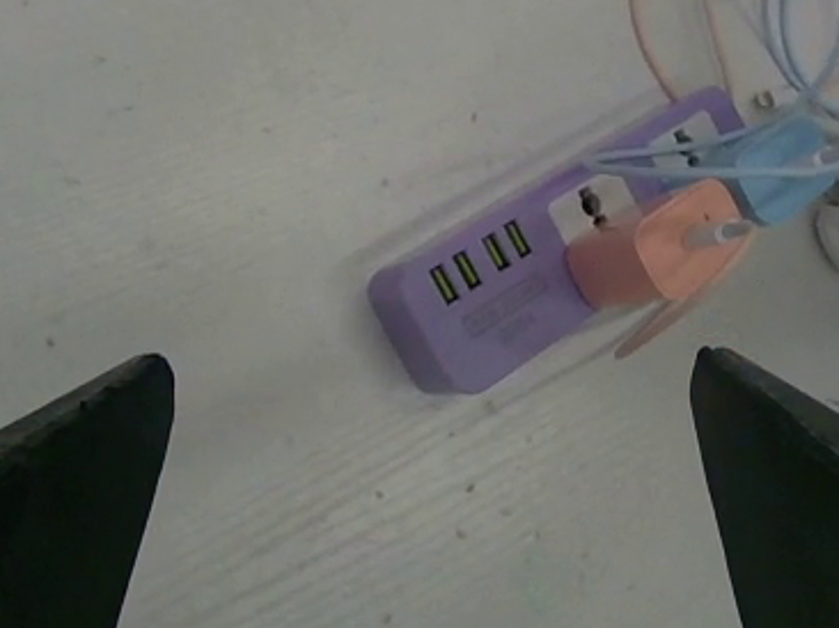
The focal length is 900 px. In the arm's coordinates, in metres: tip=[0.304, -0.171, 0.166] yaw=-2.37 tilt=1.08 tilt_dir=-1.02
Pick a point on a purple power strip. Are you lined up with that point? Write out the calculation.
Purple power strip: at (484, 299)
Where the gripper would land, going straight down: (267, 375)
Error right in the picture ~ 0.065 m
Error up in the picture ~ 0.025 m
Picture right, in the arm's axes = (cos(yaw), sin(yaw)) = (cos(-2.37), sin(-2.37)) = (-0.717, -0.697)
Picture up, in the arm's axes = (-sin(yaw), cos(yaw)) = (0.697, -0.717)
Move = error right * picture right + error up * picture up = 0.065 * (-0.717, -0.697) + 0.025 * (0.697, -0.717) = (-0.029, -0.063) m
Goal = tip + move = (0.304, -0.171) + (-0.029, -0.063) = (0.275, -0.234) m
Length of the move = sqrt((-0.029)**2 + (-0.063)**2) = 0.069 m
Lined up (within 0.02 m)? 0.069 >= 0.02, so no
